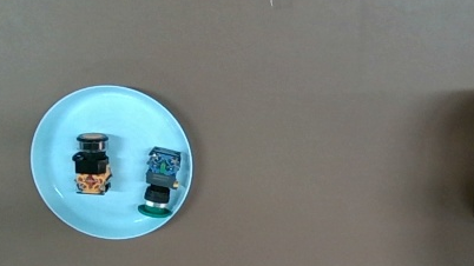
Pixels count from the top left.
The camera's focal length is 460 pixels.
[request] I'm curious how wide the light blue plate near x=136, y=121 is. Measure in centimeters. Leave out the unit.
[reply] 19
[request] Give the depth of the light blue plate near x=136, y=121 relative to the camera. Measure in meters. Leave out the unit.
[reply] 0.53
